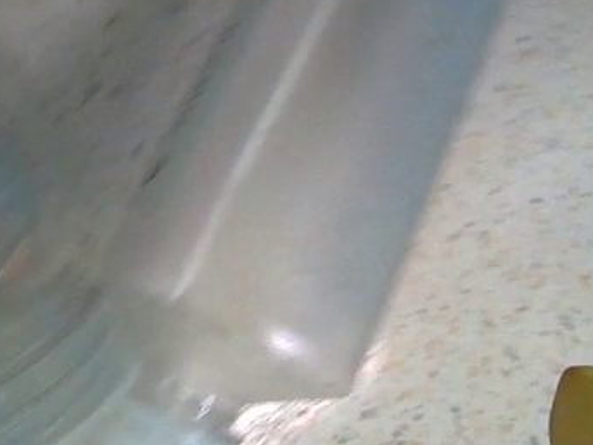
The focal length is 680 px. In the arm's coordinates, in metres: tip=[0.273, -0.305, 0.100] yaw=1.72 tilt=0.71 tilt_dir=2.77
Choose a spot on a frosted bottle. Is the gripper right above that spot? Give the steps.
Frosted bottle: at (360, 87)
Going straight down, the gripper lands at: (161, 353)
Gap right in the image ≈ 0.040 m
Gap up in the image ≈ 0.055 m
Image right, in the arm's axes = (cos(yaw), sin(yaw)) = (cos(1.72), sin(1.72)) = (-0.149, 0.989)
Image up, in the arm's axes = (-sin(yaw), cos(yaw)) = (-0.989, -0.149)
Move = gap right · image right + gap up · image up = 0.040 · (-0.149, 0.989) + 0.055 · (-0.989, -0.149) = (-0.060, 0.031) m
Target = tip + move = (0.273, -0.305) + (-0.060, 0.031) = (0.213, -0.274) m
Length of the move = √((-0.060)² + 0.031²) = 0.068 m
Lined up (within 0.02 m)? 0.068 ≥ 0.02, so no
